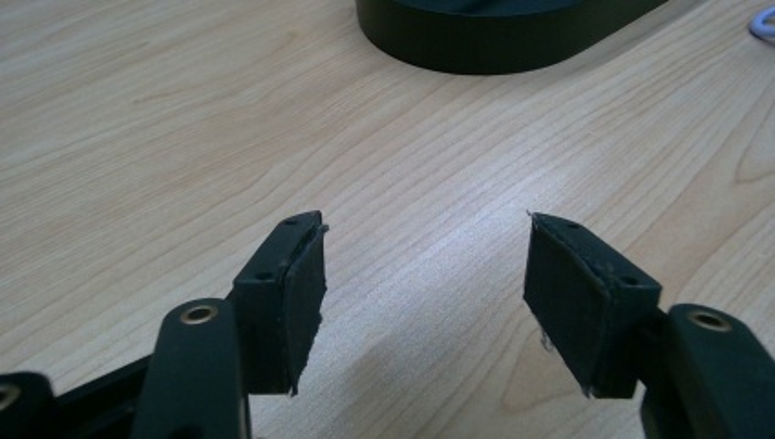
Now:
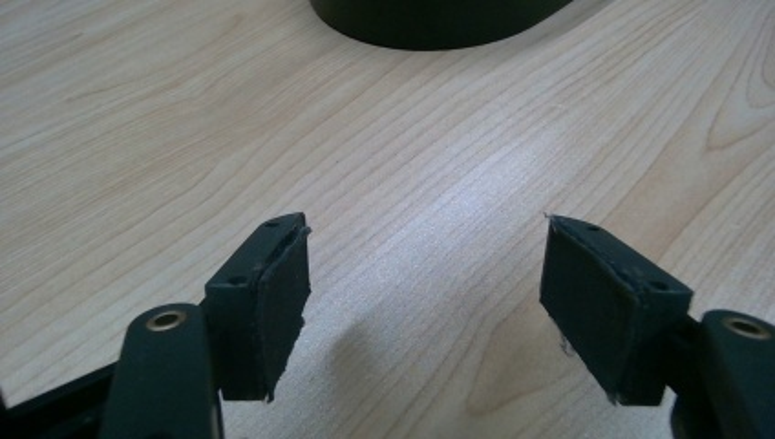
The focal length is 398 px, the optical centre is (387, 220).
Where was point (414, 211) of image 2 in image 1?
[454, 222]
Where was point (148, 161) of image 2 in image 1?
[208, 161]
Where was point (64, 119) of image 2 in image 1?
[131, 119]
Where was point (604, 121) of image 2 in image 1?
[636, 150]
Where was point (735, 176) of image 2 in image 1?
[763, 208]
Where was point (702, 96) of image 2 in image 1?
[732, 131]
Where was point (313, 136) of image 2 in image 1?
[361, 147]
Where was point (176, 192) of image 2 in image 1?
[233, 191]
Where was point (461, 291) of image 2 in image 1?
[498, 298]
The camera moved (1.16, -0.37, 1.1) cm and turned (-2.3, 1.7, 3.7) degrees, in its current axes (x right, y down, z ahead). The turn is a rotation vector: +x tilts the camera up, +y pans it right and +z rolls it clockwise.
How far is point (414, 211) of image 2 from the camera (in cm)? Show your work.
Same point in image 1: (454, 222)
Lens distortion: small
With the camera's turn undone = (454, 222) rotated by (2.3, -1.7, -3.7) degrees = (441, 202)
Disparity in x = 441 - 414 = 27 px
Pixels from centre = 441 - 387 = 54 px
Depth = (focal length * move right - pixels from centre * move ahead) / disparity = (398 * 1.16 - 54 * 1.1) / 27 = (461.68 - 59.4) / 27 = 402.28 / 27 = 14.9 cm
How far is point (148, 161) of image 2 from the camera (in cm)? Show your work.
Same point in image 1: (208, 161)
Lens distortion: small
With the camera's turn undone = (208, 161) rotated by (2.3, -1.7, -3.7) degrees = (188, 156)
Disparity in x = 188 - 148 = 40 px
Pixels from centre = 188 - 387 = -199 px
Depth = (focal length * move right - pixels from centre * move ahead) / disparity = (398 * 1.16 - (-199) * 1.1) / 40 = (461.68 - (-218.9)) / 40 = 680.58 / 40 = 17.0 cm
